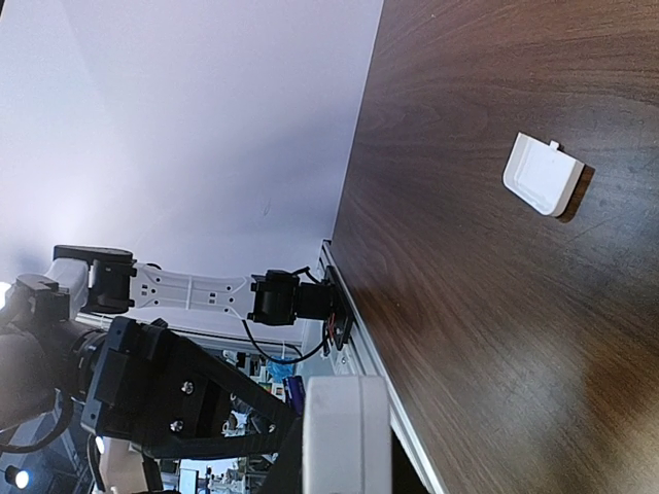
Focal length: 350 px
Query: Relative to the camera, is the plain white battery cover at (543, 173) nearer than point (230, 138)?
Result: Yes.
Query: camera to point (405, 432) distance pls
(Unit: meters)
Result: 0.30
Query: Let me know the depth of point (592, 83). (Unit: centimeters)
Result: 14
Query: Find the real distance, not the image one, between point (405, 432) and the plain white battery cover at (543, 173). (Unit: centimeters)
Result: 26
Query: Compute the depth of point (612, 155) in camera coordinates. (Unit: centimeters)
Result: 13
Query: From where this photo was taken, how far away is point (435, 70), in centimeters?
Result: 34
